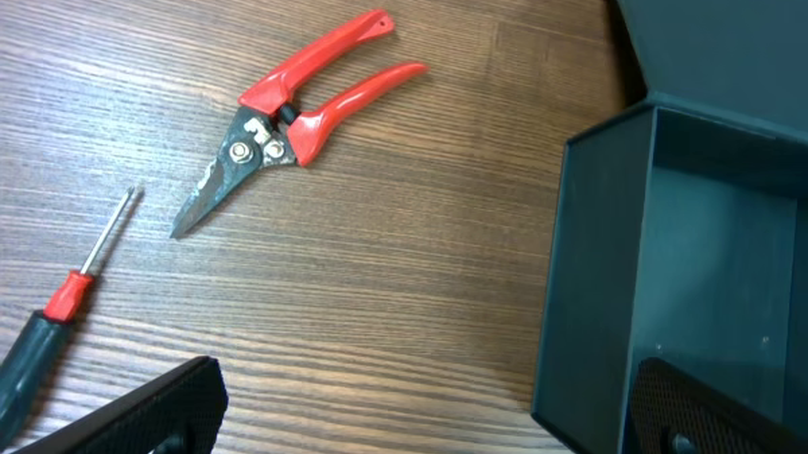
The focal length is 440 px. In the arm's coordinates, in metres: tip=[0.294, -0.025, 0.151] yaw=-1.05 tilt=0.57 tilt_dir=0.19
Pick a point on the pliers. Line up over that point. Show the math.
Pliers: pixel (276, 135)
Where the gripper would land: (371, 302)
Gap right in the picture ~ -0.055 m
Gap up in the picture ~ 0.094 m
Picture right, in the arm's axes = (cos(yaw), sin(yaw)) = (cos(-1.05), sin(-1.05)) = (0.498, -0.867)
Picture up, in the arm's axes = (-sin(yaw), cos(yaw)) = (0.867, 0.498)
Move = gap right * picture right + gap up * picture up = -0.055 * (0.498, -0.867) + 0.094 * (0.867, 0.498) = (0.054, 0.094) m
New position = tip + move = (0.294, -0.025) + (0.054, 0.094) = (0.348, 0.069) m
Length of the move = sqrt(0.054**2 + 0.094**2) = 0.108 m
Lined up to begin with (within 0.02 m)? 0.108 >= 0.02, so no
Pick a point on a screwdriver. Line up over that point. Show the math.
Screwdriver: pixel (28, 363)
Where the gripper would land: (371, 302)
Gap right in the picture ~ -0.164 m
Gap up in the picture ~ -0.026 m
Picture right, in the arm's axes = (cos(yaw), sin(yaw)) = (cos(-1.05), sin(-1.05)) = (0.498, -0.867)
Picture up, in the arm's axes = (-sin(yaw), cos(yaw)) = (0.867, 0.498)
Move = gap right * picture right + gap up * picture up = -0.164 * (0.498, -0.867) + (-0.026) * (0.867, 0.498) = (-0.104, 0.129) m
New position = tip + move = (0.294, -0.025) + (-0.104, 0.129) = (0.190, 0.104) m
Length of the move = sqrt((-0.104)**2 + 0.129**2) = 0.166 m
Lined up to begin with (within 0.02 m)? 0.166 >= 0.02, so no
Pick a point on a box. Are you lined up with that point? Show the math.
Box: pixel (704, 278)
Where the gripper would land: (371, 302)
Gap right in the picture ~ 0.234 m
Gap up in the picture ~ 0.014 m
Picture right, in the arm's axes = (cos(yaw), sin(yaw)) = (cos(-1.05), sin(-1.05)) = (0.498, -0.867)
Picture up, in the arm's axes = (-sin(yaw), cos(yaw)) = (0.867, 0.498)
Move = gap right * picture right + gap up * picture up = 0.234 * (0.498, -0.867) + 0.014 * (0.867, 0.498) = (0.129, -0.196) m
New position = tip + move = (0.294, -0.025) + (0.129, -0.196) = (0.423, -0.221) m
Length of the move = sqrt(0.129**2 + (-0.196)**2) = 0.235 m
Lined up (within 0.02 m)? 0.235 >= 0.02, so no
